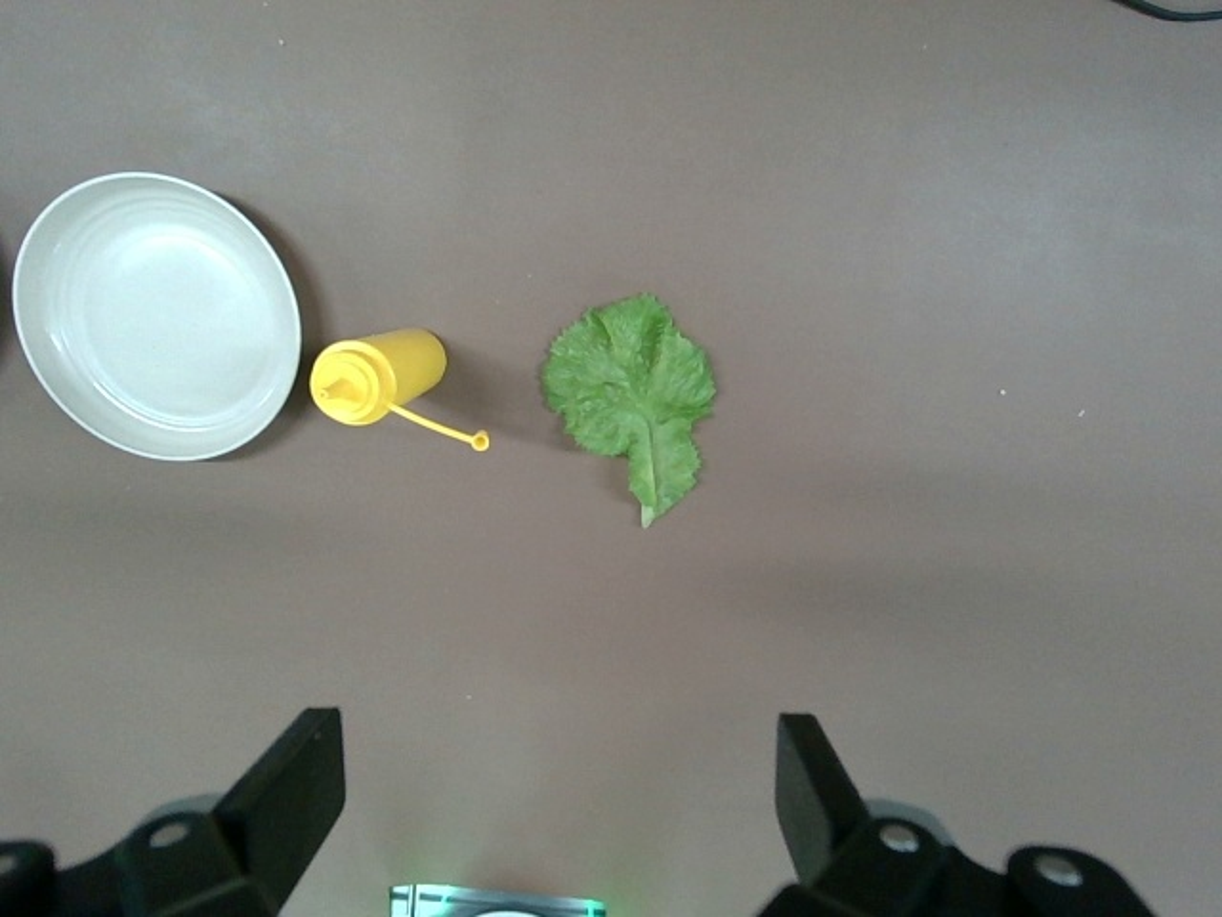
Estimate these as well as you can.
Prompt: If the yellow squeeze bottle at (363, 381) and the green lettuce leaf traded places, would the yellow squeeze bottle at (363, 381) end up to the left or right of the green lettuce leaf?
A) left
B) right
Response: B) right

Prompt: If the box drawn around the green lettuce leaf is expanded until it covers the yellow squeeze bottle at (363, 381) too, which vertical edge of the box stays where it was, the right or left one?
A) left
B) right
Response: B) right

